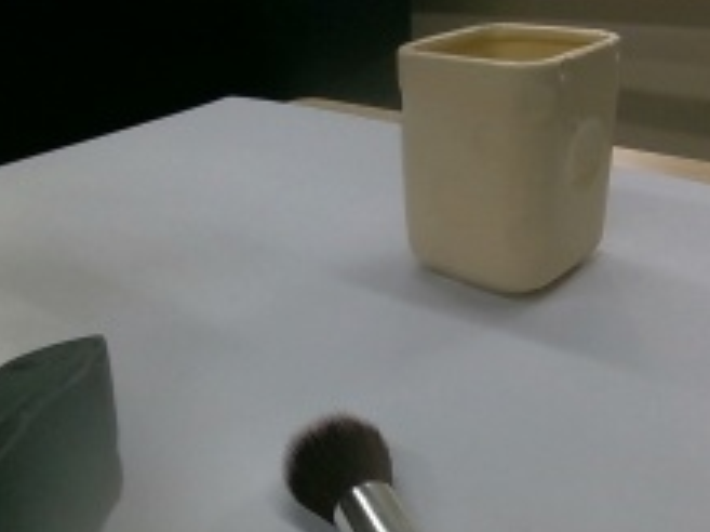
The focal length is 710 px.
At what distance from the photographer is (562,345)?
29.2cm

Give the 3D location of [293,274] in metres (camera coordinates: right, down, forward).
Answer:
(-0.032, 0.005, 0.374)

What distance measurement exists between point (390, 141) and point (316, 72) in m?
0.756

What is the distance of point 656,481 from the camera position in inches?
8.61

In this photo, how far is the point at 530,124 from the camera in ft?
0.940

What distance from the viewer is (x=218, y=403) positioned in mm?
279

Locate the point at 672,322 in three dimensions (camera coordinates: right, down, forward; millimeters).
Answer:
(139, 25, 299)

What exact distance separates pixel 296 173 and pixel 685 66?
3.930 ft

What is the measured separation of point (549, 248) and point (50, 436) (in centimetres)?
27.3

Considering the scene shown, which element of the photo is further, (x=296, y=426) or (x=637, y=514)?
(x=296, y=426)

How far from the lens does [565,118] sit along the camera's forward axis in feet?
0.958

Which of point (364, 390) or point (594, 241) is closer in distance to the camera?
point (364, 390)

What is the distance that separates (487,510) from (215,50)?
3.321 feet

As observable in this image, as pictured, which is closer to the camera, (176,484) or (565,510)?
(565,510)

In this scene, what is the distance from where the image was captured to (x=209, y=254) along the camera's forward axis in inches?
15.94

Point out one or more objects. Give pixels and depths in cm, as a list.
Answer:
- cream square cup [507, 154]: 29.4 cm

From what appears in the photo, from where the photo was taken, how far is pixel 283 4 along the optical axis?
1.179 meters

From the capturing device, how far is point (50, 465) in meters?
0.074
